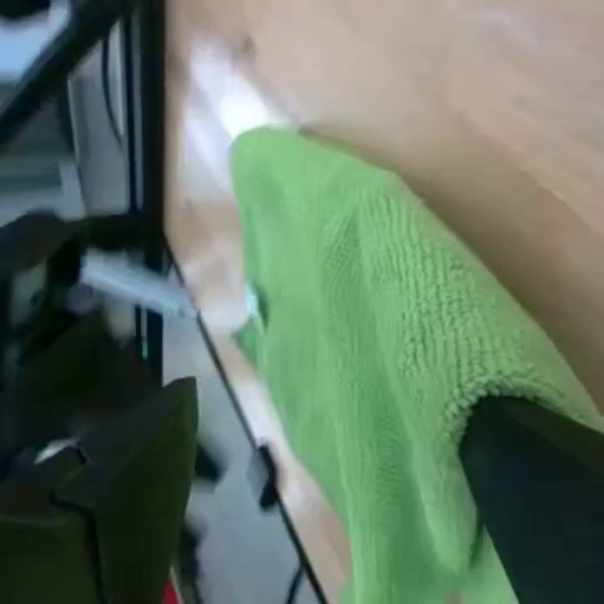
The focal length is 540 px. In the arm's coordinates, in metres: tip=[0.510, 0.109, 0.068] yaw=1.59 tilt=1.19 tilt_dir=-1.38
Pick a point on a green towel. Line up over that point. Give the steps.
Green towel: pixel (390, 334)
Where the gripper would land: (405, 376)
Error right in the picture ≈ -0.010 m
Error up in the picture ≈ 0.003 m
Picture right, in the arm's axes = (cos(yaw), sin(yaw)) = (cos(1.59), sin(1.59)) = (-0.019, 1.000)
Picture up, in the arm's axes = (-sin(yaw), cos(yaw)) = (-1.000, -0.019)
Move = error right * picture right + error up * picture up = -0.010 * (-0.019, 1.000) + 0.003 * (-1.000, -0.019) = (-0.003, -0.010) m
Target = tip + move = (0.510, 0.109) + (-0.003, -0.010) = (0.507, 0.099) m
Distance to move = sqrt((-0.003)^2 + (-0.010)^2) = 0.010 m
Lined up before moving (within 0.02 m)? 0.010 < 0.02, so yes
